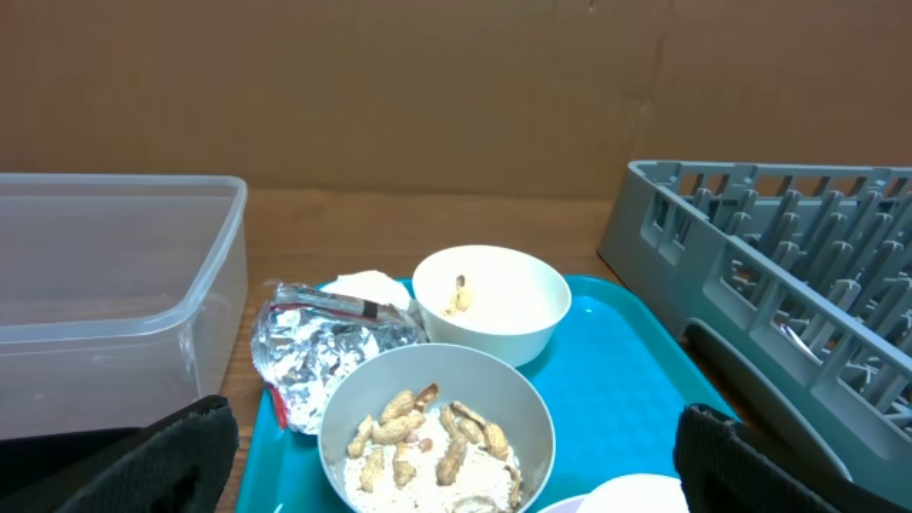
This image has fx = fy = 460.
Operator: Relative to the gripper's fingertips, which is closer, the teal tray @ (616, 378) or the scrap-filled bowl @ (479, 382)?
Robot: The scrap-filled bowl
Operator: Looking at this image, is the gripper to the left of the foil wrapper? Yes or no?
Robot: No
